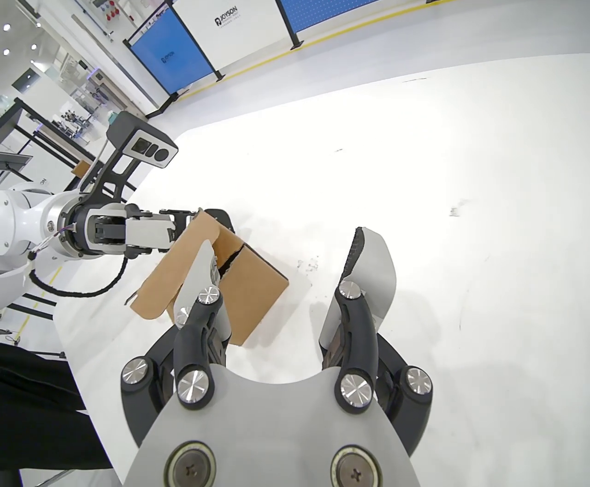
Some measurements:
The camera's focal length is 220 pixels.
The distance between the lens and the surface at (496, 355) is 0.125 meters.
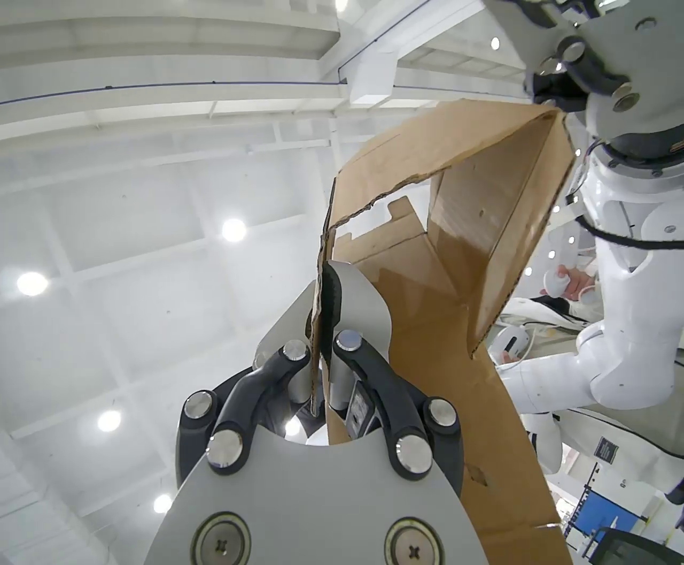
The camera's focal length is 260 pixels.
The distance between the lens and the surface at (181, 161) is 3.765 meters.
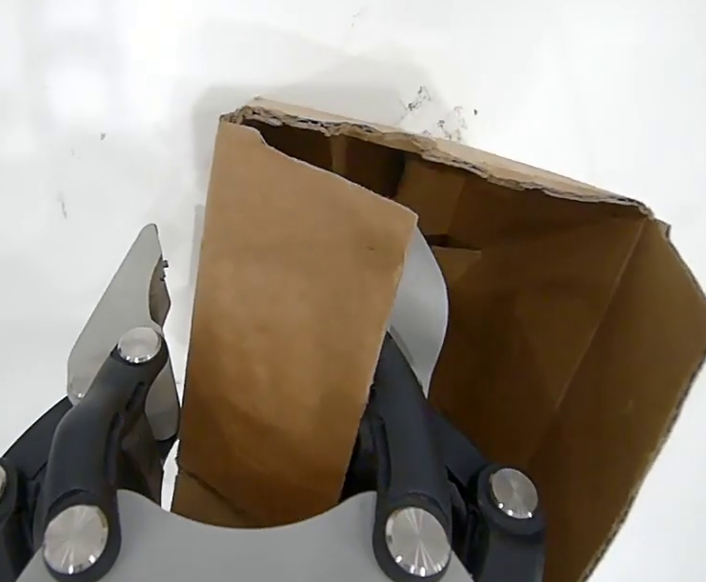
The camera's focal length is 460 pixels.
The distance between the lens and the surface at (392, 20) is 0.142 meters.
